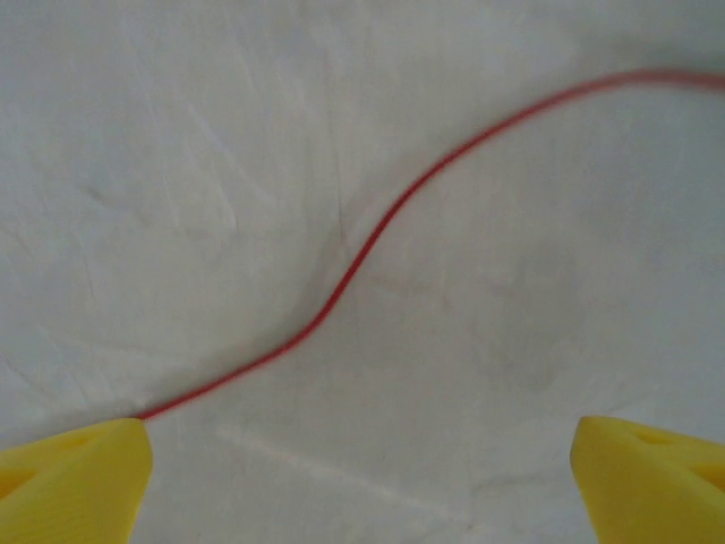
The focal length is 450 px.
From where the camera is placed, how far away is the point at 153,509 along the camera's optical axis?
6.90 inches

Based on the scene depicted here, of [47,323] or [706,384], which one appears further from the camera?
[706,384]

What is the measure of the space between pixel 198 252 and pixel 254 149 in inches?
1.73

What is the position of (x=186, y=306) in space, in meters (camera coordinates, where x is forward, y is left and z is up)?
(0.169, 0.064, -0.013)

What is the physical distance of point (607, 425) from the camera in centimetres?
8.3

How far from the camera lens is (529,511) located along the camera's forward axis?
190 millimetres

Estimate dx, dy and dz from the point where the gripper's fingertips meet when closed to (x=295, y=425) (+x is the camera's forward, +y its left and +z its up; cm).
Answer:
(8.4, 2.5, -2.5)

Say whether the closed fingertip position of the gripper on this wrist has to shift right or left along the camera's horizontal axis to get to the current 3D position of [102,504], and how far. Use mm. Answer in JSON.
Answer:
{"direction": "left", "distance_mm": 46}

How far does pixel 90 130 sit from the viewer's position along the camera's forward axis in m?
0.160

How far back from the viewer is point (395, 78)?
0.550 feet

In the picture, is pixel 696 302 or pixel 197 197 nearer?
pixel 197 197

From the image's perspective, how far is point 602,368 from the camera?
7.36 inches

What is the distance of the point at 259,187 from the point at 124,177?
0.162ft

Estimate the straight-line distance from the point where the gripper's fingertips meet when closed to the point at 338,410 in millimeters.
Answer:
88

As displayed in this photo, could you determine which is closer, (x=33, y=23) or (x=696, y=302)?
(x=33, y=23)

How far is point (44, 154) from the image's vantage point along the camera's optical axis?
159 millimetres

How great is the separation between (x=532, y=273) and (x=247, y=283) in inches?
4.48

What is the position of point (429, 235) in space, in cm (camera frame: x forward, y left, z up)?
(17.5, -2.9, 1.5)

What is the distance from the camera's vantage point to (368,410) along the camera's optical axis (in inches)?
7.06

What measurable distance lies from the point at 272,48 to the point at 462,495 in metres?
0.194

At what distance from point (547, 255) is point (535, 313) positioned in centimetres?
2.4

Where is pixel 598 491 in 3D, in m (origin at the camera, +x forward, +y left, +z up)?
(0.085, -0.047, -0.042)

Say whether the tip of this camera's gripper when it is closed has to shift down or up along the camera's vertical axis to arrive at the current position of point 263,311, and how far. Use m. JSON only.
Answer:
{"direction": "up", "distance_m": 0.021}

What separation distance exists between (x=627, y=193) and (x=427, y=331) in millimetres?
99

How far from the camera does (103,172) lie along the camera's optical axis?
16.1cm
